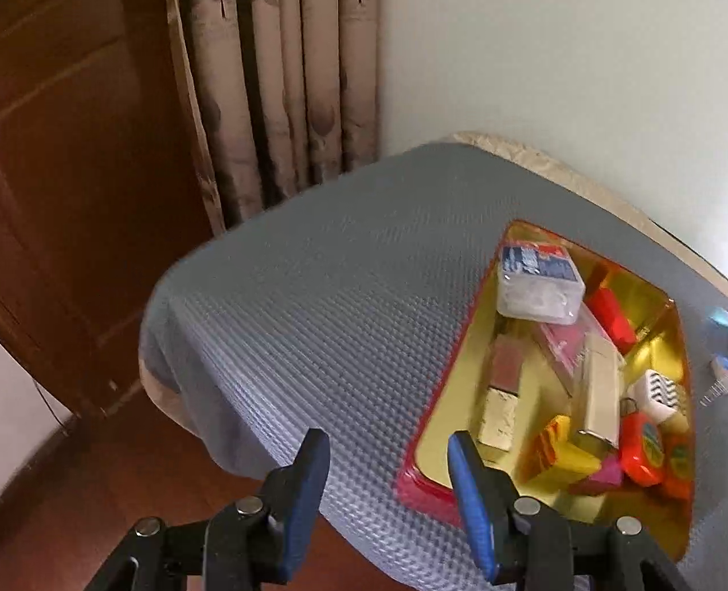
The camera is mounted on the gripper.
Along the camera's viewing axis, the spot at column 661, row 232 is 402mm out.
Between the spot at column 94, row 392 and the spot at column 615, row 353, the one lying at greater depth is the spot at column 94, row 392.
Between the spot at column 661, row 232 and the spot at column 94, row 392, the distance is 1250mm.
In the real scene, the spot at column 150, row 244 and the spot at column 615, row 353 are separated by 832mm, point to point.
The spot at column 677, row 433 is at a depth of 157mm.
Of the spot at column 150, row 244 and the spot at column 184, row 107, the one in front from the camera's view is the spot at column 184, row 107.
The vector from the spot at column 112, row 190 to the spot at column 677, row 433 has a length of 895mm.
